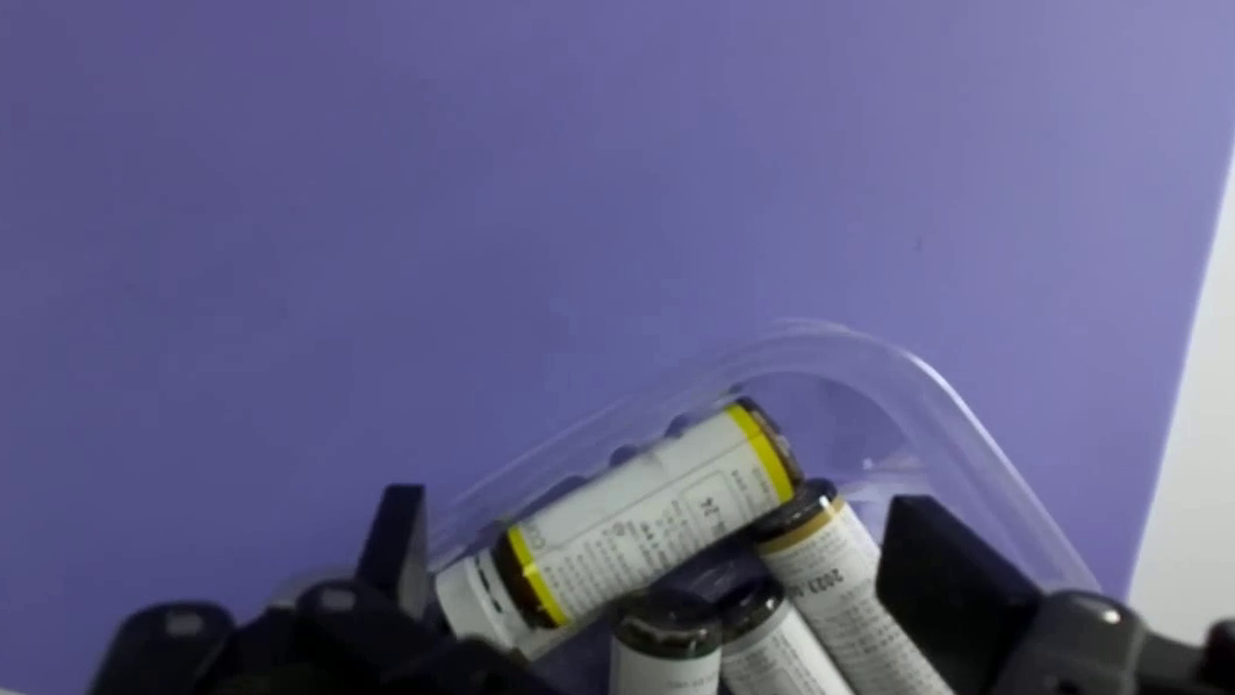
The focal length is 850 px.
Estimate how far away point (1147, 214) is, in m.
0.218
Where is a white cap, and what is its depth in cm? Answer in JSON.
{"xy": [480, 611], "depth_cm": 17.7}
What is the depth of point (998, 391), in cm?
22.0
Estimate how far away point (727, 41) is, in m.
0.221
